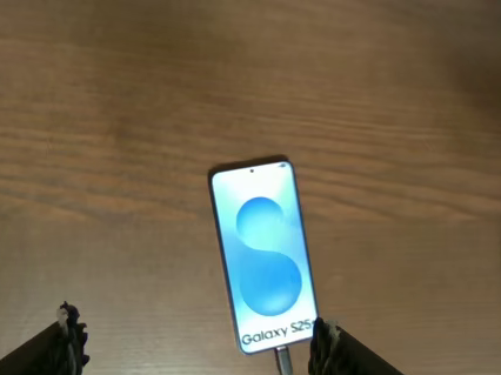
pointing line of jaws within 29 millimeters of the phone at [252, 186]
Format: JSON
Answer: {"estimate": false}
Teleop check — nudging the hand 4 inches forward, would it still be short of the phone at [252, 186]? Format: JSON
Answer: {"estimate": true}
